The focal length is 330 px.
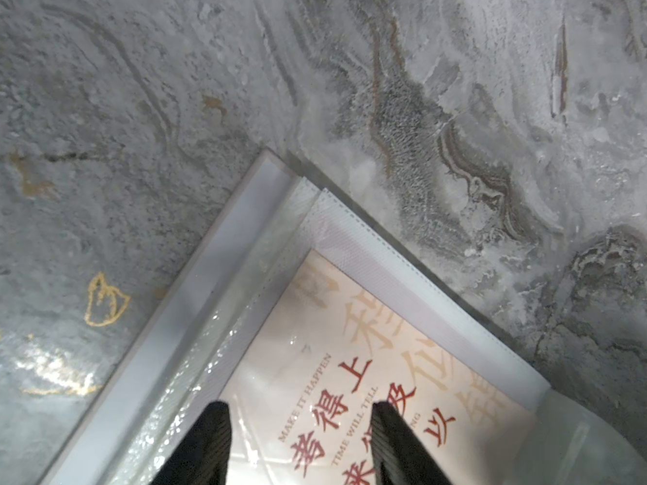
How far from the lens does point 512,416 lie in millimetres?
171

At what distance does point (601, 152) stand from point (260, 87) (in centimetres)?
21.2

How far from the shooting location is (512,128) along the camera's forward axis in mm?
178

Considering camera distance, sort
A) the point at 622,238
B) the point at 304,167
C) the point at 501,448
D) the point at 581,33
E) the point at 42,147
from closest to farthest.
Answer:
the point at 42,147 → the point at 304,167 → the point at 501,448 → the point at 581,33 → the point at 622,238

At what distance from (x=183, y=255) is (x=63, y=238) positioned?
0.121ft

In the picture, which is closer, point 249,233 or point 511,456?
point 249,233

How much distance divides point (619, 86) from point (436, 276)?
174 mm

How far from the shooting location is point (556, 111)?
0.624 ft

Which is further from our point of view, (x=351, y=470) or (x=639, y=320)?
(x=639, y=320)

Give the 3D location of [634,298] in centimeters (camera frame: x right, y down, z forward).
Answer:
(20.8, 3.5, 23.3)

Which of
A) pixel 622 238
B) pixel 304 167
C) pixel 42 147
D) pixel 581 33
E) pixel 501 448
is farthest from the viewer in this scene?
pixel 622 238

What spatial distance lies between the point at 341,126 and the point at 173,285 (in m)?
0.089

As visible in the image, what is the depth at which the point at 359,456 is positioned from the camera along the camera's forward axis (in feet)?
0.453

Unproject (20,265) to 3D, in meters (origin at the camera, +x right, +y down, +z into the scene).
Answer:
(-0.095, 0.007, 0.095)

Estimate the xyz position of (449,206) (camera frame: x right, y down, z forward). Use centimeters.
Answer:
(6.1, -1.6, 16.3)

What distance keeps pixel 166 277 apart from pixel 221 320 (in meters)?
0.024

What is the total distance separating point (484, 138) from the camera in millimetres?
170

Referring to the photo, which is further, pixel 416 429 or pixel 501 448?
pixel 501 448

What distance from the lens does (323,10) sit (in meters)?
0.131

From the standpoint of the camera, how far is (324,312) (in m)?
0.128

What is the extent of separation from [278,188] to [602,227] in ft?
0.694

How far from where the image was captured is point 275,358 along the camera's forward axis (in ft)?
0.398

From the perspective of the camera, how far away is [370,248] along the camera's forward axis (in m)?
0.134
